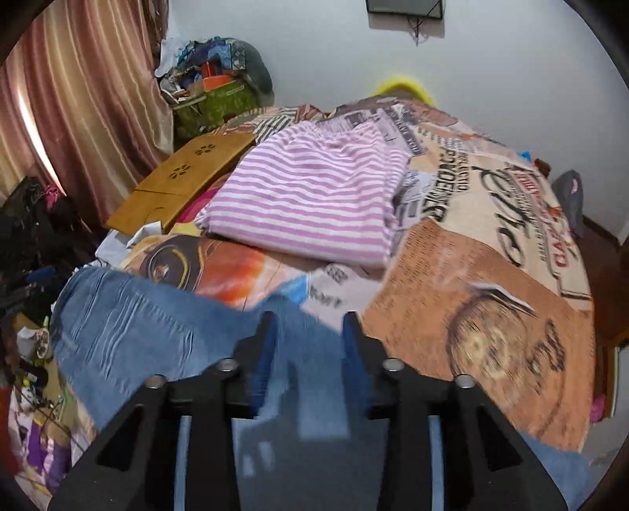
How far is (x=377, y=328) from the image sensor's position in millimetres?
228

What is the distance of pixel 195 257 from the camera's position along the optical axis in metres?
0.339

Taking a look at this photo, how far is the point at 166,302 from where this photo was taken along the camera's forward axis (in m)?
0.247

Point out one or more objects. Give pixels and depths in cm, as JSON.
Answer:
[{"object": "printed bedspread", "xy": [491, 275], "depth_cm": 25.3}, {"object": "green bag", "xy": [220, 104], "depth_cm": 120.4}, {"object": "folded pink striped garment", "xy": [315, 197], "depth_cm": 32.6}]

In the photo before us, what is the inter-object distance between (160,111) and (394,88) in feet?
5.045

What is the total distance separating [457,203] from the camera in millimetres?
313

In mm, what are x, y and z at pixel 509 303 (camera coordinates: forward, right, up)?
(230, 264, -55)

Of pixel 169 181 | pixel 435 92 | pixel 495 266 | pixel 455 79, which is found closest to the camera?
pixel 495 266

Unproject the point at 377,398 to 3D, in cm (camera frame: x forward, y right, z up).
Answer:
(6.4, 2.2, -4.3)

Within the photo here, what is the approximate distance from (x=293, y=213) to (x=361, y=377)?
0.880 ft

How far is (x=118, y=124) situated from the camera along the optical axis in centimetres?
102.3

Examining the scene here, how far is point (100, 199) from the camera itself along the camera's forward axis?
1060 millimetres

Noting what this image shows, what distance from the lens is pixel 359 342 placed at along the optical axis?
9.1 cm

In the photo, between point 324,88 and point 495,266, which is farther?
point 324,88

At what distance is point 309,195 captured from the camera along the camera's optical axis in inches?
12.92

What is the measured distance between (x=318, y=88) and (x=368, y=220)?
4.788 ft

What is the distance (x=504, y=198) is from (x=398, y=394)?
44.0cm

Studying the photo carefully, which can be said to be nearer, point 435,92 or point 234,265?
point 234,265
